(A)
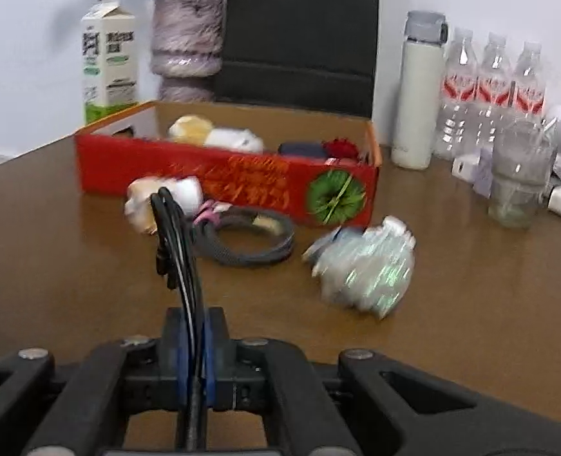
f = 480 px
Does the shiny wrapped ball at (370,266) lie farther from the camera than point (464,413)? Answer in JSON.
{"answer": true}
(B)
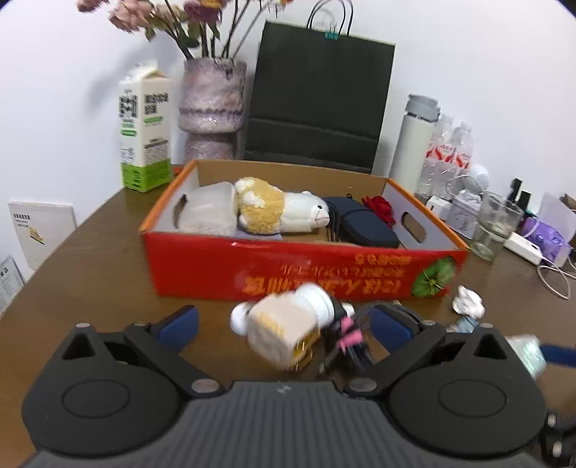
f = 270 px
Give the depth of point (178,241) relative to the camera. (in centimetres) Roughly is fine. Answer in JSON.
{"answer_cm": 20}
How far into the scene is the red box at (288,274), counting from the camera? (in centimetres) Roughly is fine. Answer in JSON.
{"answer_cm": 23}
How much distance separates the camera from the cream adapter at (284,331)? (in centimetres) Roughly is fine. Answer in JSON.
{"answer_cm": 18}
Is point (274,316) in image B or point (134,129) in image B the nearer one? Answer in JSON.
{"answer": "point (274,316) in image B"}
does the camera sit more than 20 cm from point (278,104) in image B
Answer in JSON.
{"answer": true}
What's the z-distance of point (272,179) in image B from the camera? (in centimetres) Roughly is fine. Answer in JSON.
{"answer_cm": 41}
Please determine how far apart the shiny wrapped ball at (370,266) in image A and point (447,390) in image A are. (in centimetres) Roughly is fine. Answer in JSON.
{"answer_cm": 26}
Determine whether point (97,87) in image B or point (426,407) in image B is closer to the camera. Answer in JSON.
{"answer": "point (426,407) in image B"}
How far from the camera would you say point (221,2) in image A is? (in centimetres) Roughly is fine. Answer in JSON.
{"answer_cm": 77}
